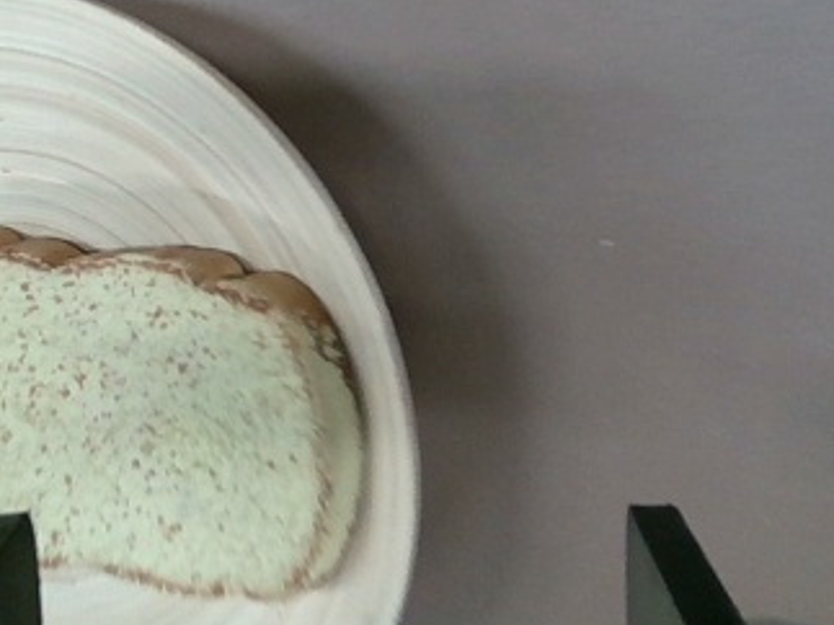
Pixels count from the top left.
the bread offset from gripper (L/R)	0.064 m left
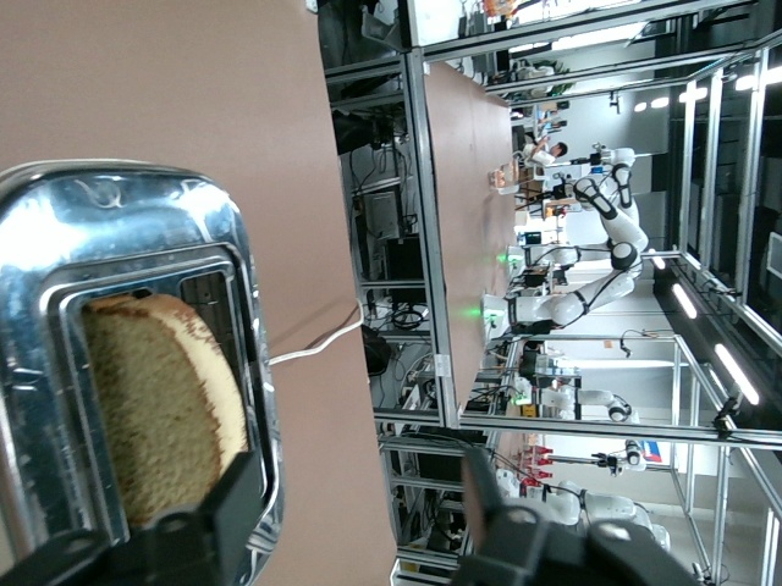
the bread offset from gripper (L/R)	0.087 m left
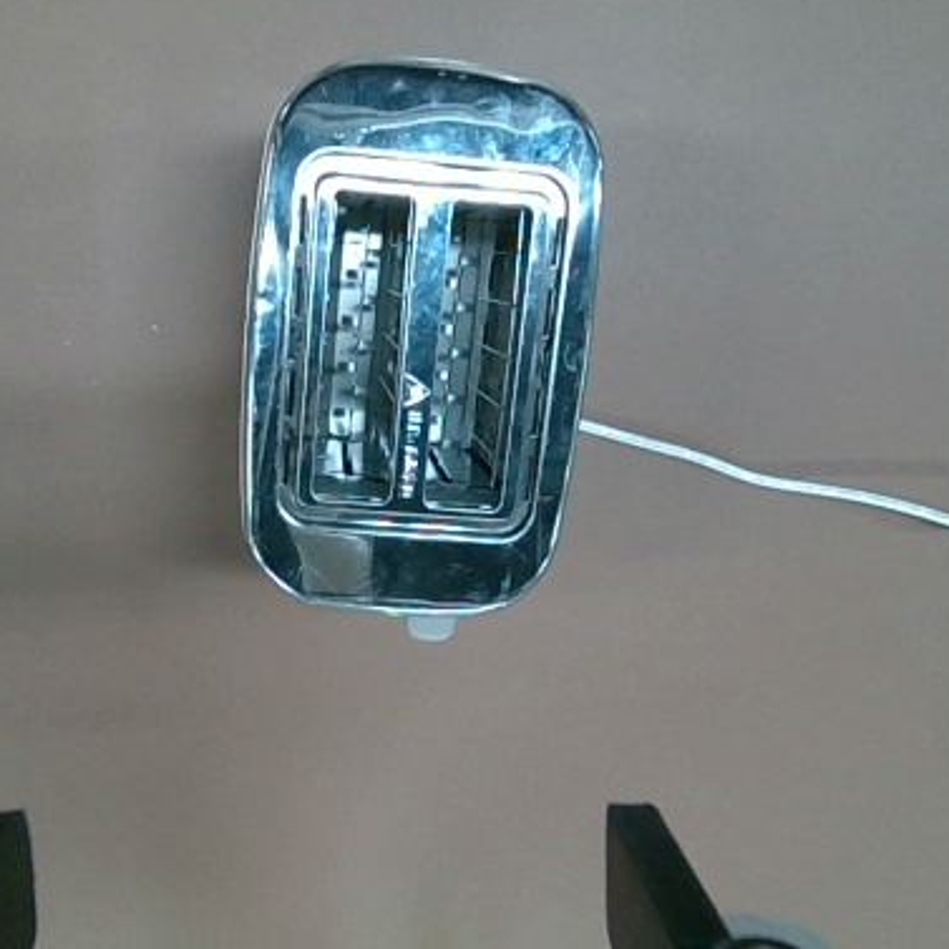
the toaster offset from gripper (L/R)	0.033 m right
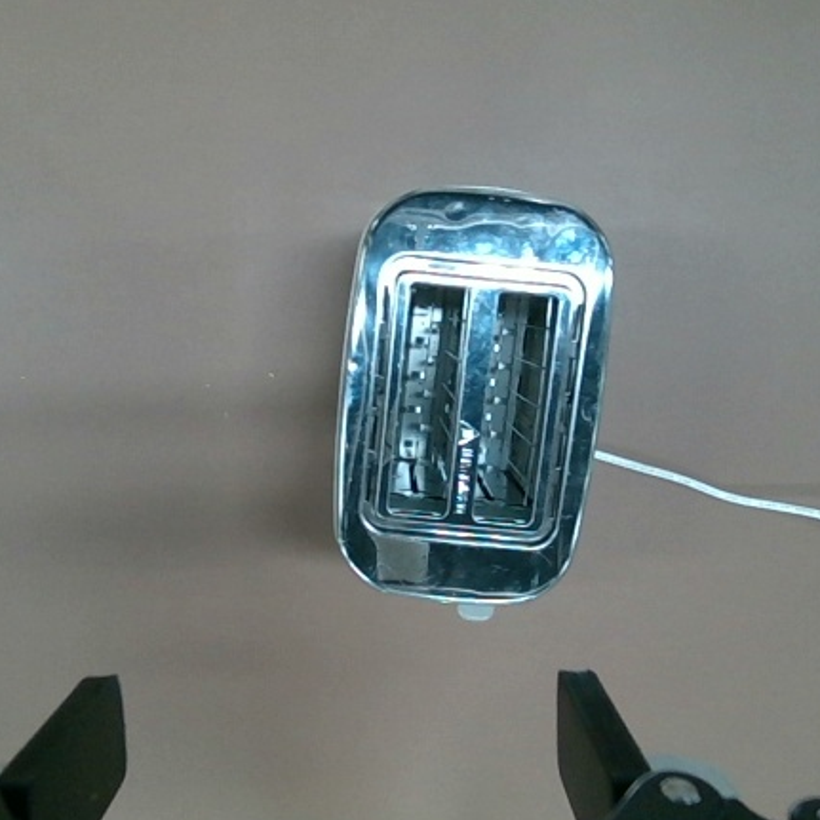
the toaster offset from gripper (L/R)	0.063 m right
